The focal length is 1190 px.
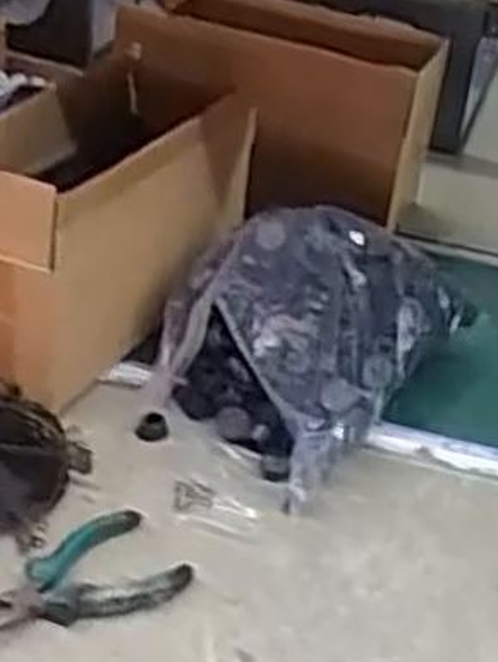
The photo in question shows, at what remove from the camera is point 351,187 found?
1243mm

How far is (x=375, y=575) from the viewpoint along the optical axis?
2.664ft

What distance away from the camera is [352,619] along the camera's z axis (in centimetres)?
77.7

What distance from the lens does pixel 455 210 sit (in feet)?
4.839

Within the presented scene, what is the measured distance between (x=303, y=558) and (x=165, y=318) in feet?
0.918

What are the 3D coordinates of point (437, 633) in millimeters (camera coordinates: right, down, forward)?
(122, 196, 766)

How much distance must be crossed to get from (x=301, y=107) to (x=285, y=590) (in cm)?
59.4

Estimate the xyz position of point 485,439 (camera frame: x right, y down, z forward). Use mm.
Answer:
(190, 88, 951)

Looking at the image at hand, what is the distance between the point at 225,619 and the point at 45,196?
0.321 m

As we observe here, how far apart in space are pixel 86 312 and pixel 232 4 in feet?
1.867

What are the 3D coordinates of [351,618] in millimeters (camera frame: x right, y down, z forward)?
(67, 189, 778)

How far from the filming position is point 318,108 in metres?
1.215

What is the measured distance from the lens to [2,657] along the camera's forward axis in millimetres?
719

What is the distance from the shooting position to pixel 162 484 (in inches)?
34.39

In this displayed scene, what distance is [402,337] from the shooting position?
976mm

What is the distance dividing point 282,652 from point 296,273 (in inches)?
12.92

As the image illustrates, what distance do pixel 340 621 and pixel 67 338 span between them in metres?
0.296

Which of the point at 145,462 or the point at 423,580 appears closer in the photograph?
the point at 423,580

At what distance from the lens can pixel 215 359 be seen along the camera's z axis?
3.180 feet
